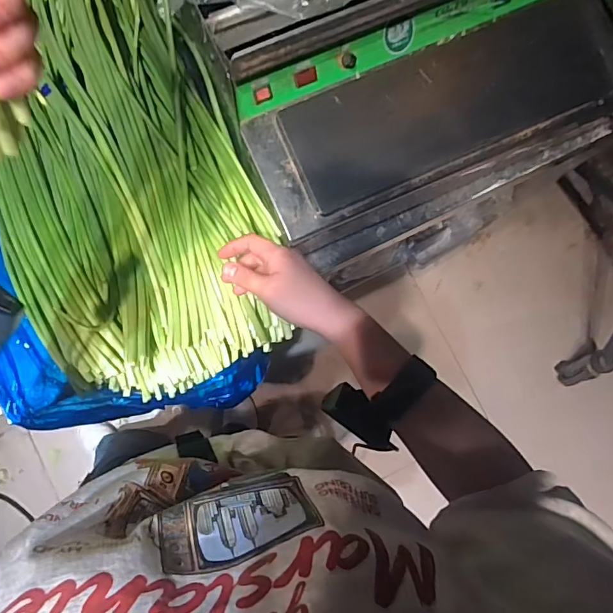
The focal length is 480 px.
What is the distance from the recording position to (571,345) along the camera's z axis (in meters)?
1.523

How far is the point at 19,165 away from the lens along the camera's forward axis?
0.536 m

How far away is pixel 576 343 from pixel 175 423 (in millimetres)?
1195

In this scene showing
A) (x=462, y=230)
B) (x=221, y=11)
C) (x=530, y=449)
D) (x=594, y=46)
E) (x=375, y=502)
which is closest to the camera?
(x=375, y=502)

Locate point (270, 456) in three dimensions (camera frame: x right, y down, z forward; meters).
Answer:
(-0.036, 0.139, 0.436)

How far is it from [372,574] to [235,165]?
462 millimetres

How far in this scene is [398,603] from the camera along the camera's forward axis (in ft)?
0.696

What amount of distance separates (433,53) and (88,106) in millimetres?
391

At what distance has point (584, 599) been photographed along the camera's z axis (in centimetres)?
27.2

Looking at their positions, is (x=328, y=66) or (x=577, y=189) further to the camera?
(x=577, y=189)

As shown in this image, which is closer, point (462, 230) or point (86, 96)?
point (86, 96)

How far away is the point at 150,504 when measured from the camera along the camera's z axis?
0.979ft

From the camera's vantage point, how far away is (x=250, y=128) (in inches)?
20.97

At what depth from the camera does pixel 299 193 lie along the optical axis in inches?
21.22

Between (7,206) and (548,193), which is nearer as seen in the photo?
(7,206)

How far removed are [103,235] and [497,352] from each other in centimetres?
139.9

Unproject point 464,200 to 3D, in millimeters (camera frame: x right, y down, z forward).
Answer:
(202, -137, 674)

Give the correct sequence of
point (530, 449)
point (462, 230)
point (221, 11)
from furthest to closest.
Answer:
point (530, 449), point (462, 230), point (221, 11)

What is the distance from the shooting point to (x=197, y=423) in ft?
4.247

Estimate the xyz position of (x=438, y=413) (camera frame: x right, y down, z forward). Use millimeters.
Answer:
(107, 91, 412)

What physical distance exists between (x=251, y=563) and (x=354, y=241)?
1.541 ft

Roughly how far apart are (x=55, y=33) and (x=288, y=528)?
58.6cm

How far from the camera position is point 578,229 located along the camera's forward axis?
1.503 m
